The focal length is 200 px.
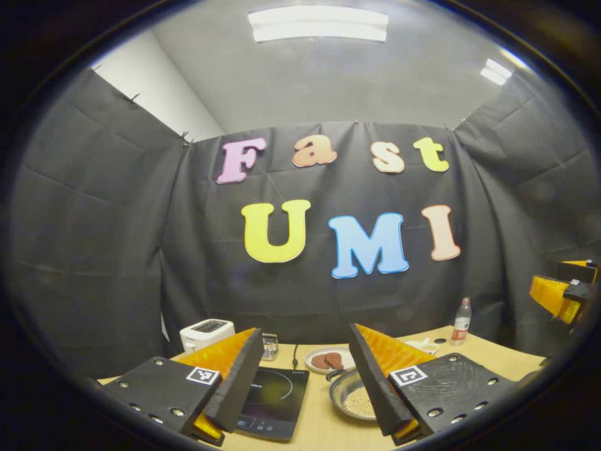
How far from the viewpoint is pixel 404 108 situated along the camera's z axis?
6.073ft

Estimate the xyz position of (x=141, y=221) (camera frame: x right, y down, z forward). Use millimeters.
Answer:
(-856, -30, 830)

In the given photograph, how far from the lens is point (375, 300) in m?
0.814

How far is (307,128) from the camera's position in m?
1.149

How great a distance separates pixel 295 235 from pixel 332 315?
0.462 metres

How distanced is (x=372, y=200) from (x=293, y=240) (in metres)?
0.458

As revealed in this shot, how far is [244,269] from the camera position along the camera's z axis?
0.923 m

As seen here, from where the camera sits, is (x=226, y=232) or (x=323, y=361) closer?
(x=323, y=361)

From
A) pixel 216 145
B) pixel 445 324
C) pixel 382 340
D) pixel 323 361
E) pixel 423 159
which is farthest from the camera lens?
pixel 216 145

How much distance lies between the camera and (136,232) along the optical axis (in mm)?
782

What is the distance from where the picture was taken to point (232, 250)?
955 mm

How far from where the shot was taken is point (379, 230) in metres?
0.910

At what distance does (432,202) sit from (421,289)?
52.4cm

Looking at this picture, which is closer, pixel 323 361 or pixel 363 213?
pixel 323 361

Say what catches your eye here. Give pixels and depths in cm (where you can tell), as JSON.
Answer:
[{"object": "small wire holder", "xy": [269, 346]}, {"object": "shallow metal pot", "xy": [353, 396]}, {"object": "bottle", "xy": [461, 321], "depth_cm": 47.3}, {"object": "white toaster", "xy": [207, 334], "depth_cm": 53.2}, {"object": "black induction cooktop", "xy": [277, 401]}, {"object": "wooden table", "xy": [320, 426]}]

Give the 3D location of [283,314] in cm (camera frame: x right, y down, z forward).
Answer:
(-8.0, 47.0, 84.5)

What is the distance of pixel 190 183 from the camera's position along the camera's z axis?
3.609 feet

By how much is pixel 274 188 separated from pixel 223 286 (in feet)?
2.073
